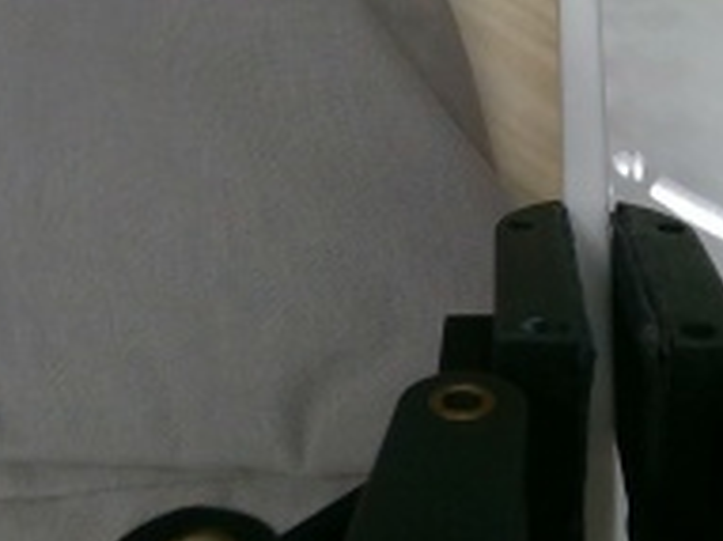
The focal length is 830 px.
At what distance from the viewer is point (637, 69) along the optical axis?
0.606ft

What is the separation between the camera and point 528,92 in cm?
18.8

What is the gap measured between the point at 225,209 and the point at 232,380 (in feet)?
0.10

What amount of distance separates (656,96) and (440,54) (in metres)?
0.05

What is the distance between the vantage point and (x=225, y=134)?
0.16 meters

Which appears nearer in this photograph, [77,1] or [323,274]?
[323,274]

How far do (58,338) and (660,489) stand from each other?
119 mm

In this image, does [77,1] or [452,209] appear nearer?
[452,209]

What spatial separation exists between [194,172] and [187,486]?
57 millimetres

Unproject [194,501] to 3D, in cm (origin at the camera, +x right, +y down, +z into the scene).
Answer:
(-2.8, 4.1, 15.6)

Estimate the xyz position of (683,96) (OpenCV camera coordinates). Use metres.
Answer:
(0.075, -0.040, 0.181)

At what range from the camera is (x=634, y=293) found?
8.1 centimetres

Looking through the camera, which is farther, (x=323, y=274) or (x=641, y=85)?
(x=641, y=85)

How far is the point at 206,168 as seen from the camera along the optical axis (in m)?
0.16

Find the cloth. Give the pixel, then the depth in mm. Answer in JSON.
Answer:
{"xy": [66, 168], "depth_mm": 167}

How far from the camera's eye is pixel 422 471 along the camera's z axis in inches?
2.48

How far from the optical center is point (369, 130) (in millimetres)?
155

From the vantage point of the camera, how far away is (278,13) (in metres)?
0.17
